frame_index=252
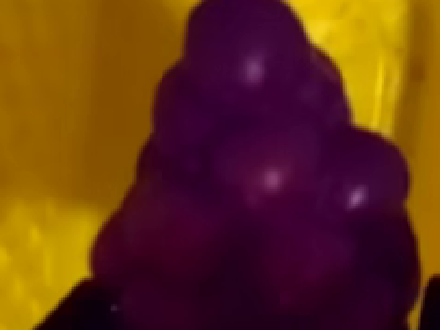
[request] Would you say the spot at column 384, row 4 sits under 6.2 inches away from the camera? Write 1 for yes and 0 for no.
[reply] 0
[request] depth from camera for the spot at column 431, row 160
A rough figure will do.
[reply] 11 inches.
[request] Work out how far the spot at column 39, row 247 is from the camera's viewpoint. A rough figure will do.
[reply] 10 inches.
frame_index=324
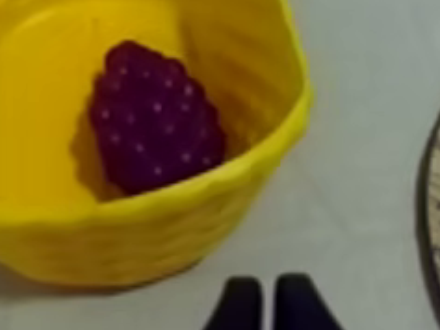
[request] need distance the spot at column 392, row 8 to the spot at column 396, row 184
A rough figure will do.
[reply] 6 inches.
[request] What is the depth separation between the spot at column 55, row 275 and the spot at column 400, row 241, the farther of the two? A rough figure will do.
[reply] 2 inches.
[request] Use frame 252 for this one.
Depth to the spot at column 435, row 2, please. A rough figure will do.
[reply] 10 inches.
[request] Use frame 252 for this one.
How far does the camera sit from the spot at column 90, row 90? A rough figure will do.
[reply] 11 inches.
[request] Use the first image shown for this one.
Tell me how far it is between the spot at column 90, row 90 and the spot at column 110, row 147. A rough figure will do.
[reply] 1 inch.
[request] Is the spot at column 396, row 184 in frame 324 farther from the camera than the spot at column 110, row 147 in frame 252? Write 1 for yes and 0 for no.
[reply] 1
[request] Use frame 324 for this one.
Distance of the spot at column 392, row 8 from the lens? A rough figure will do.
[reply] 19 inches.
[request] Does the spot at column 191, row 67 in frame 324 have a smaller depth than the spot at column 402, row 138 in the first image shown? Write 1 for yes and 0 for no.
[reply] 0
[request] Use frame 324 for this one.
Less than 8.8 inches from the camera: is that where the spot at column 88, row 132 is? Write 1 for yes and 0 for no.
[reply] 0
